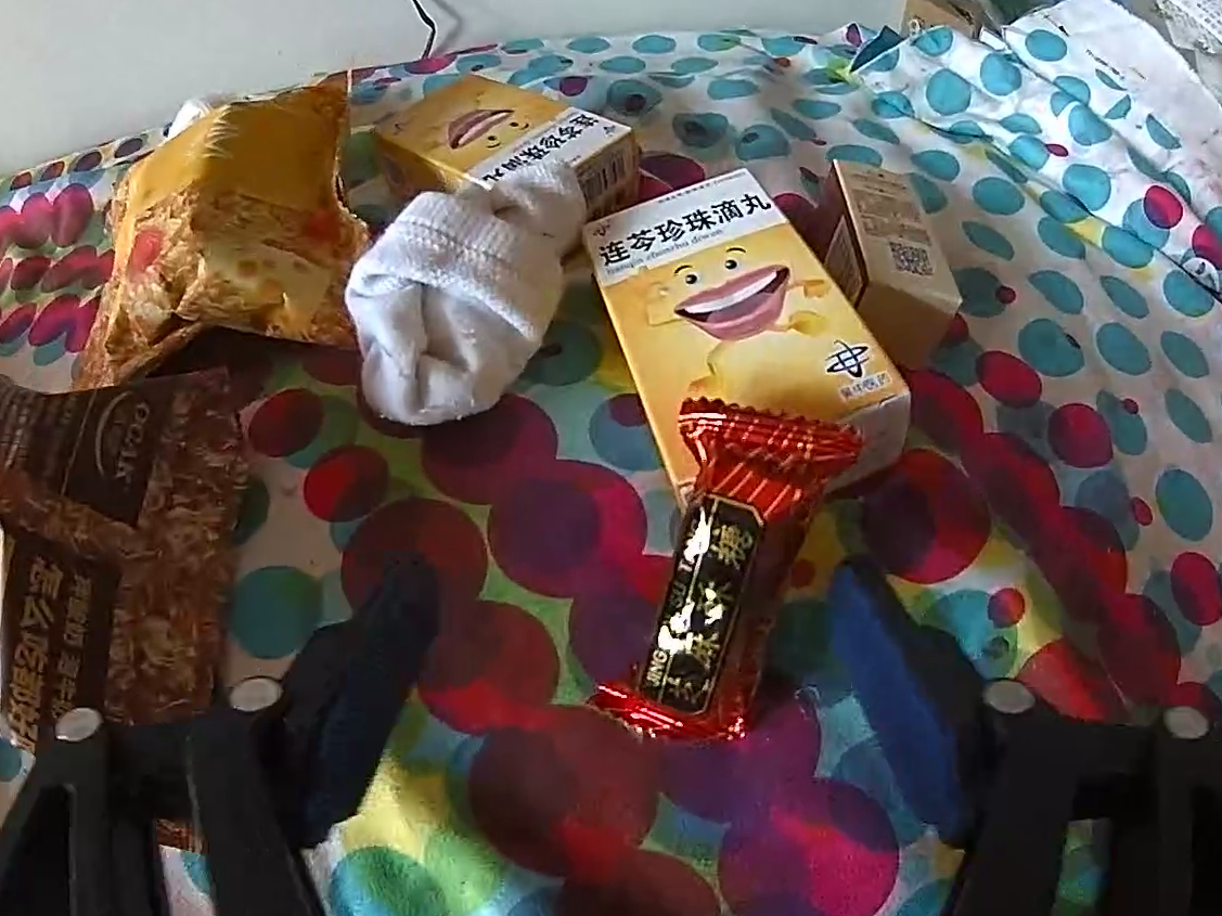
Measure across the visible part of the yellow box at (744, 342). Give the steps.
Actual size ≈ 5.0 cm
Edge pixels: (636, 382), (850, 304)
Apparent size = √((850 - 636)² + (382 - 304)²) = 228 px
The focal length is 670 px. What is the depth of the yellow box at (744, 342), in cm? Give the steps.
Depth = focal length · actual size / apparent size = 670 · 5.0 / 228 = 14.7 cm
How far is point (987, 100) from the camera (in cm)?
27.4
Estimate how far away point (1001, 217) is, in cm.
23.4
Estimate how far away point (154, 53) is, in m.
0.282
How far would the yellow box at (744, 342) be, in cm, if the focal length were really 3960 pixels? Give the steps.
Depth = focal length · actual size / apparent size = 3960 · 5.0 / 228 = 86.8 cm
